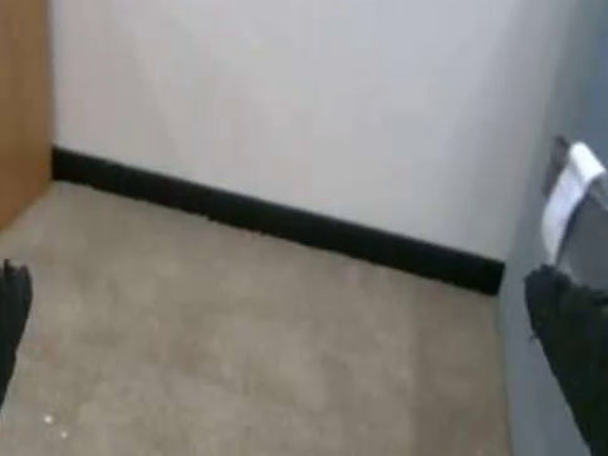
**Question:** Depth estimate for the carpet at (294,403), please.
**Answer:** about 80.2 centimeters

**Question:** Could you estimate how far the surface at (102,390) is from the camera?
**Answer:** about 75.2 centimeters

**Question:** 200 centimeters — is the surface at (456,55) closer than that to the camera? Reply YES or NO.
**Answer:** YES

**Question:** Determine the distance from the surface at (211,123) to the carpet at (294,403).
**Answer:** about 44.0 centimeters

**Question:** What's the 3D distance the surface at (58,372) to the surface at (431,175)?
**Answer:** about 63.6 centimeters

